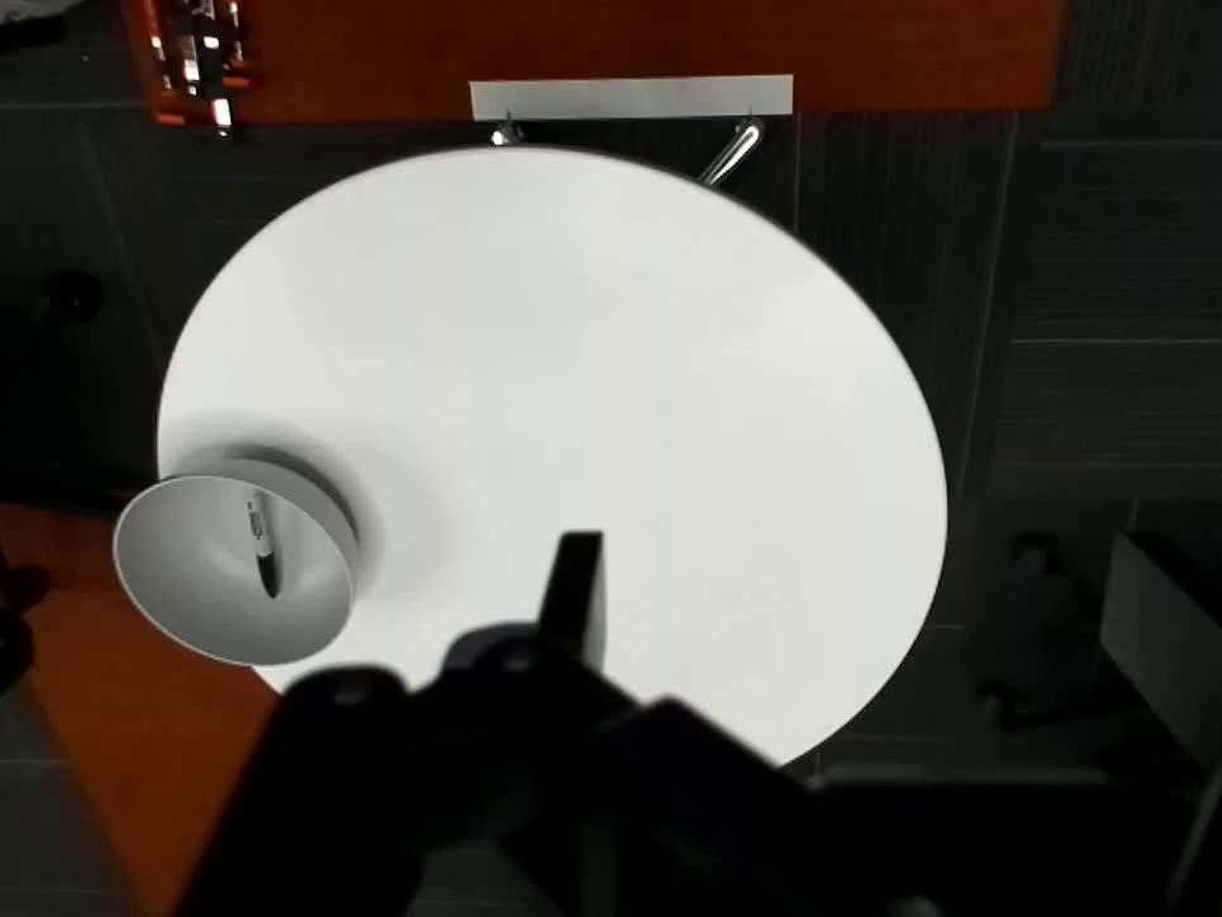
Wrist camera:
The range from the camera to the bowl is 74.2 cm.
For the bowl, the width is 18.6 cm.
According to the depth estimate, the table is 65.4 cm from the camera.
